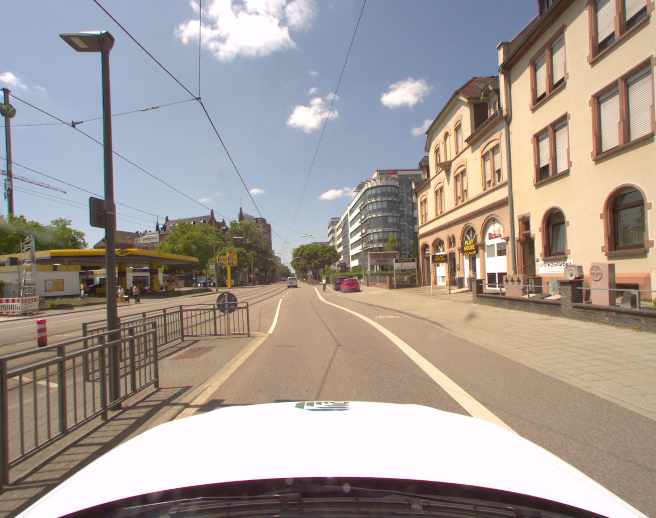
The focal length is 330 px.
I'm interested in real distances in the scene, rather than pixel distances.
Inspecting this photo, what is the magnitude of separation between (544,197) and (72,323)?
2093 centimetres

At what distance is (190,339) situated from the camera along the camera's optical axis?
850cm

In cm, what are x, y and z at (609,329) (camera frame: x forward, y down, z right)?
(740, 154, 615)

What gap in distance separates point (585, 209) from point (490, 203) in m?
6.50

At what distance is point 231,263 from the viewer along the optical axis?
67.5 meters

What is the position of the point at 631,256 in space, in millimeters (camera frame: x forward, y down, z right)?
(10626, -61, 9433)

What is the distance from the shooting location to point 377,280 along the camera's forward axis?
38.7 m

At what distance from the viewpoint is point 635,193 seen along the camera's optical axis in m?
11.2

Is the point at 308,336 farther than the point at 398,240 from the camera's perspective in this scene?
No

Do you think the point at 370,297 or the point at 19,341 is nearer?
the point at 19,341

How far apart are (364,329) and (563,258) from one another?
9.52m

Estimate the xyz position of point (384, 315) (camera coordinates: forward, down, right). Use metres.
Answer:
(12.91, 2.19, 2.17)

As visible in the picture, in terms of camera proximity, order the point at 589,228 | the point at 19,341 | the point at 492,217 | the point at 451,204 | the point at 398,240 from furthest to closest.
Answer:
the point at 398,240, the point at 451,204, the point at 492,217, the point at 589,228, the point at 19,341

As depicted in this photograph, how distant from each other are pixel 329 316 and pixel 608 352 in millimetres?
8581

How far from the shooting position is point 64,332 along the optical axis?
36.4ft

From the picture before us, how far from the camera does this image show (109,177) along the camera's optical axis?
3.98 meters

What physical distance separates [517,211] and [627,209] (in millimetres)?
5131

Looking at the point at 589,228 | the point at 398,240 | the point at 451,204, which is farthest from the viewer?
the point at 398,240

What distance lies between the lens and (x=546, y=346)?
21.5 feet

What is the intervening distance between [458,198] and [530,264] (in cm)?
855

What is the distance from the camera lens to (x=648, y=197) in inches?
397

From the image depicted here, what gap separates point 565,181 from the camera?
13393 millimetres

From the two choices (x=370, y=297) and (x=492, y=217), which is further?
(x=370, y=297)
